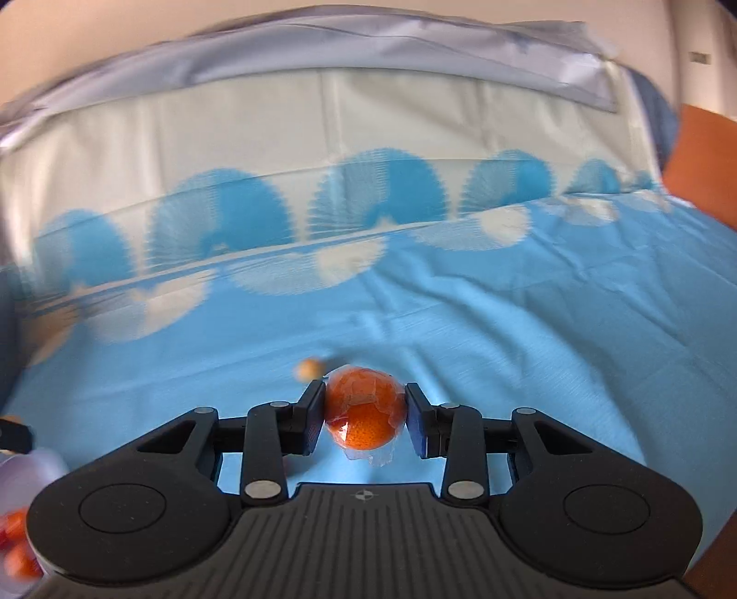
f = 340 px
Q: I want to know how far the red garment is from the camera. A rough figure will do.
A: I can't answer that: there isn't a red garment in the photo.
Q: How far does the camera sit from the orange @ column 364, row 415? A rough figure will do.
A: About 0.12 m.
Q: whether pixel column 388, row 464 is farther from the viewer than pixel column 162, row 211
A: no
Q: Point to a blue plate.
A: There isn't a blue plate in this view.
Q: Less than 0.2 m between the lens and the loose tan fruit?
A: no
